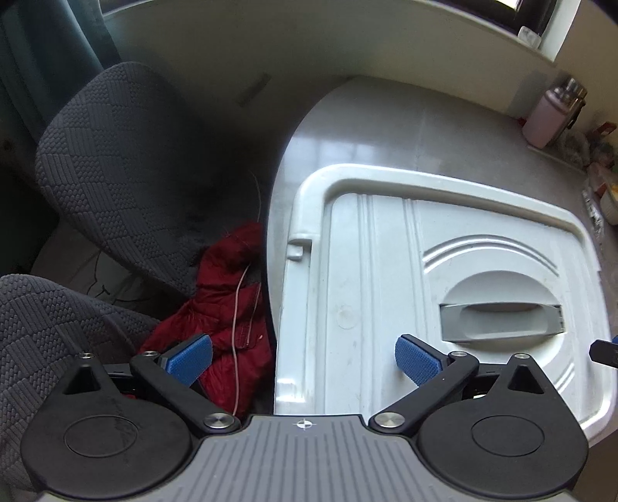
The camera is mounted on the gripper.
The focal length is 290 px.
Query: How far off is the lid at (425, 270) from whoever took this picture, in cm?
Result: 20.1 cm
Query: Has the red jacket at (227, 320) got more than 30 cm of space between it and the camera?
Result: yes
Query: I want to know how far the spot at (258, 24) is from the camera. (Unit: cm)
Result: 51.2 cm
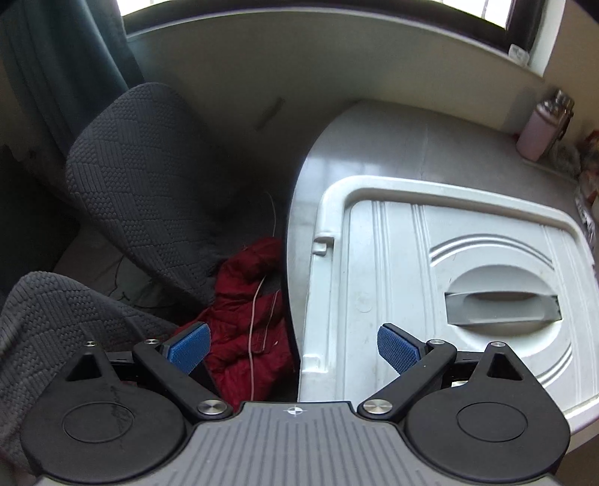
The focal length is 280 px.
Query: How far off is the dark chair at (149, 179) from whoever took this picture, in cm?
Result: 57.8 cm
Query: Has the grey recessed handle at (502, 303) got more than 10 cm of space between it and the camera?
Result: yes
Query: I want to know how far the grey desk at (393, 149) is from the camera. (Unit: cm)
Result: 57.8 cm
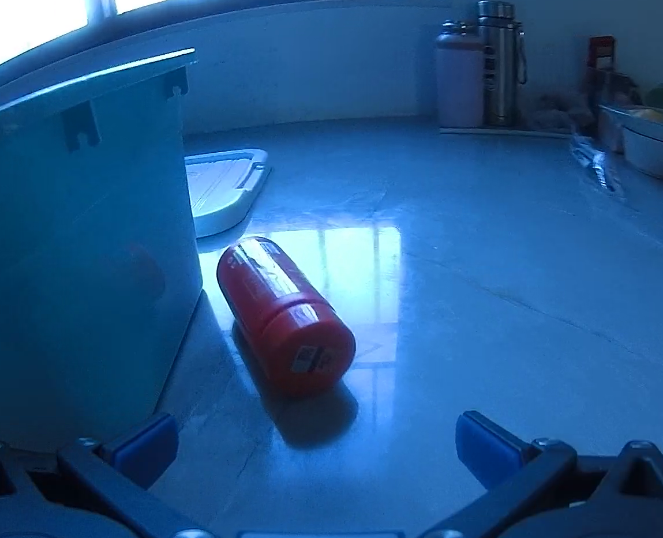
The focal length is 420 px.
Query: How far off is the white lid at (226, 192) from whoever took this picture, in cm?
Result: 44.3 cm
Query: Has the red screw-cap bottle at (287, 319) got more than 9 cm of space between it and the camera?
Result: yes
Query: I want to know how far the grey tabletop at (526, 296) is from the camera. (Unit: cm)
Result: 28.4 cm
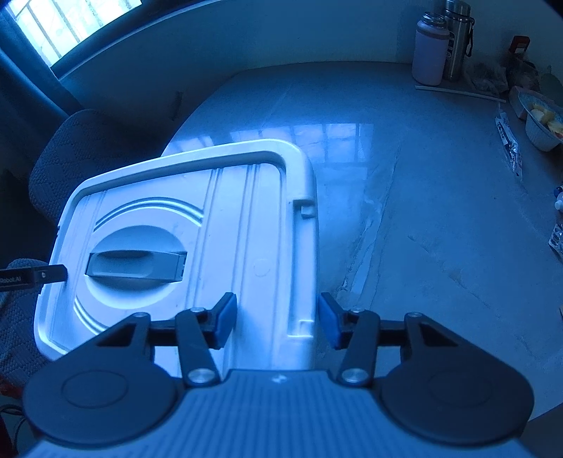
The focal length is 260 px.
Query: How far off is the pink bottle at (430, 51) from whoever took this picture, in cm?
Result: 41.1 cm
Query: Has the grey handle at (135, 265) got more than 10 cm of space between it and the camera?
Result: yes
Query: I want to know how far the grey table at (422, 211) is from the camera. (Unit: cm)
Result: 35.9 cm
